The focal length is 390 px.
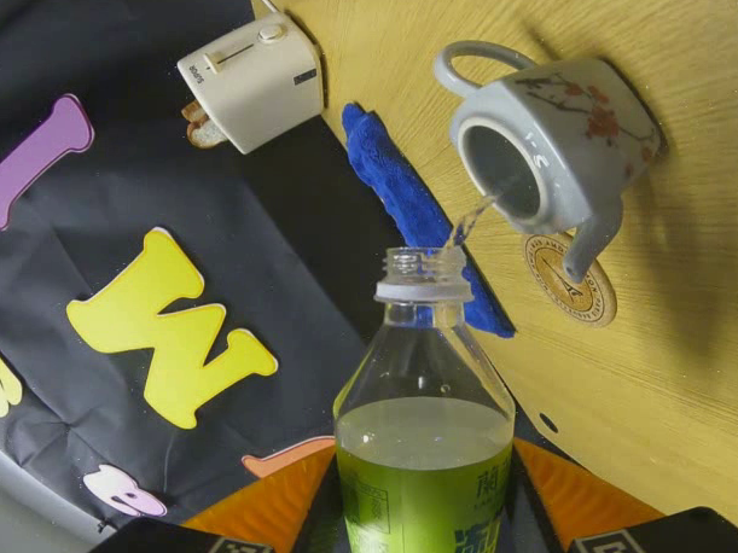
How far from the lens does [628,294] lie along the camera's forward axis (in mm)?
173

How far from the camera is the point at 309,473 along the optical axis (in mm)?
107

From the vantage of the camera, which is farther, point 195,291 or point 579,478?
point 195,291

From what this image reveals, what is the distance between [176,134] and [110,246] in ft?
0.763

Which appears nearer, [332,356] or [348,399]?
[348,399]

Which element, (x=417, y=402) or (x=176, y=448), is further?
(x=176, y=448)

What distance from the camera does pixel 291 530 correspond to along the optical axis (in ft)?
0.244

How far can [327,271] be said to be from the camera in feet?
1.910

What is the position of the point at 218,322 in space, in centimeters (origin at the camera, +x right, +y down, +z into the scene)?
(-24.2, 8.1, 57.2)

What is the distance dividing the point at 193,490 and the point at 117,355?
37.4cm

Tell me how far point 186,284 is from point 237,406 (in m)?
0.250

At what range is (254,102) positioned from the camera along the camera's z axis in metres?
0.366

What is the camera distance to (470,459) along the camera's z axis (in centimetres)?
8.9

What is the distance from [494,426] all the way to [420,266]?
2.20 inches

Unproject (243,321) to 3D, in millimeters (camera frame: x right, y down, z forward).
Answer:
(-200, 79, 578)

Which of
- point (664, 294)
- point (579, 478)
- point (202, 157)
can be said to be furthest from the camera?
point (202, 157)

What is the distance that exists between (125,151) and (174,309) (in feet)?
1.008

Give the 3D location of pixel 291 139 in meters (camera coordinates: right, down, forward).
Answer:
(-0.125, -0.241, 0.554)

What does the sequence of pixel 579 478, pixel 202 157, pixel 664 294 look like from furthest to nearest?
pixel 202 157, pixel 664 294, pixel 579 478

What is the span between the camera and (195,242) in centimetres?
55.3

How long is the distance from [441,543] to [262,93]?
1.437 feet

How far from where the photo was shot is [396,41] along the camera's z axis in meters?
0.225

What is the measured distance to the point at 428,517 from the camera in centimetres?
8.6
